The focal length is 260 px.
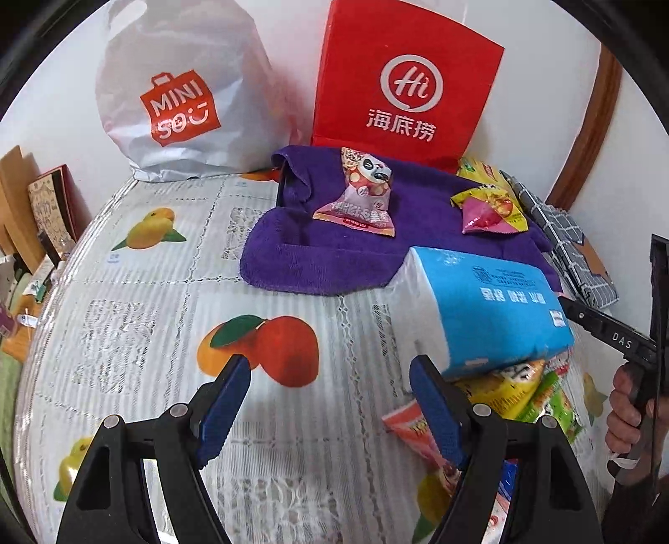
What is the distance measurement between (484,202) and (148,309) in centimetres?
37.5

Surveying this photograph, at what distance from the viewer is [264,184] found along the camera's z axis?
287mm

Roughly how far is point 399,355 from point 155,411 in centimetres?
16.9

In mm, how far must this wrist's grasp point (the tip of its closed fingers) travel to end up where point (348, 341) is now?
49

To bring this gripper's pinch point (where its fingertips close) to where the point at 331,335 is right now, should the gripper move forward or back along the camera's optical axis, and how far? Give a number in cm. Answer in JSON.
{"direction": "forward", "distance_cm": 4.8}

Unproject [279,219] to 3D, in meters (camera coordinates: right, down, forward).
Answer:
(-0.039, -0.056, 0.192)

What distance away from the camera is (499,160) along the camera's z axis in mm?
431

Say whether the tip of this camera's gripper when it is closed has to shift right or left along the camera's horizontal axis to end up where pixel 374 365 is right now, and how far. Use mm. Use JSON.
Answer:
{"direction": "right", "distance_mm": 30}

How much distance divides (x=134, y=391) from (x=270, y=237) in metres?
0.146

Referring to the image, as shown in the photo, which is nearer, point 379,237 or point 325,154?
point 379,237

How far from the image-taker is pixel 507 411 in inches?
4.50

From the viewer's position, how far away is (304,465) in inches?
4.77

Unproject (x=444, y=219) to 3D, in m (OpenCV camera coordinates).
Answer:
(0.147, -0.092, 0.299)

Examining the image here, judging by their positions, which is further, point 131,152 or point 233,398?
point 131,152

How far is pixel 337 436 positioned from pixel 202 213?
24.1 centimetres

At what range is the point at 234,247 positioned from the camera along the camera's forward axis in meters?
0.214

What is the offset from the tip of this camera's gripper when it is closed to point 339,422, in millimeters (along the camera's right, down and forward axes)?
(6, 44, 11)

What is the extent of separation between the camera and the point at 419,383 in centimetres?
9.9

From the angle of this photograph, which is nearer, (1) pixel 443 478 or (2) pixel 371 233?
(1) pixel 443 478

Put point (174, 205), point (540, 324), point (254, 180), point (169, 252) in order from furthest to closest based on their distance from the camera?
point (254, 180) > point (174, 205) > point (169, 252) > point (540, 324)

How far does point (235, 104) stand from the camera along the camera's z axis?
21.1cm

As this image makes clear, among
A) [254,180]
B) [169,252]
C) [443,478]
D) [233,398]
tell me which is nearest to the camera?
[233,398]

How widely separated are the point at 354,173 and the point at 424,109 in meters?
0.165

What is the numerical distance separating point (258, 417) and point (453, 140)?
15.57 inches

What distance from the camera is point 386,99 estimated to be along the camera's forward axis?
0.254 m

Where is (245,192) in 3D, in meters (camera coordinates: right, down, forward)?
(-0.097, -0.113, 0.268)

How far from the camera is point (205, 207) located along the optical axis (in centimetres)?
24.4
